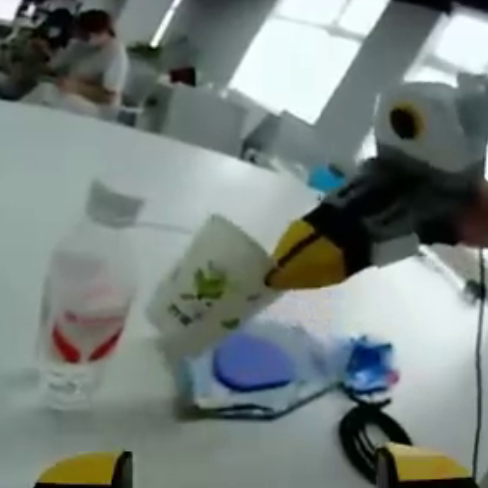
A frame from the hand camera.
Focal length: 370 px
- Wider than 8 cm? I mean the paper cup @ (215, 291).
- no
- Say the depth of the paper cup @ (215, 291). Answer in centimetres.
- 22.3 cm
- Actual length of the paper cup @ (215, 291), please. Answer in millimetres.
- 85 mm
